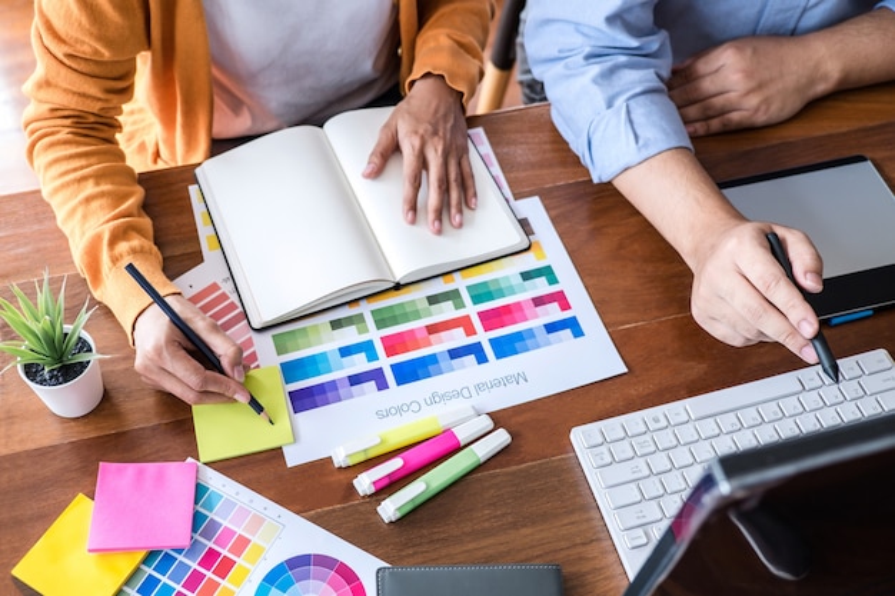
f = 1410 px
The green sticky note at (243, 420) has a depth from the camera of 108 cm.
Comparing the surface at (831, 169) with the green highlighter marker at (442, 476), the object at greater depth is the surface at (831, 169).
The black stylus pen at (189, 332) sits 108 cm from the camera.
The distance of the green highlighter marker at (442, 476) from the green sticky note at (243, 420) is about 16 cm.
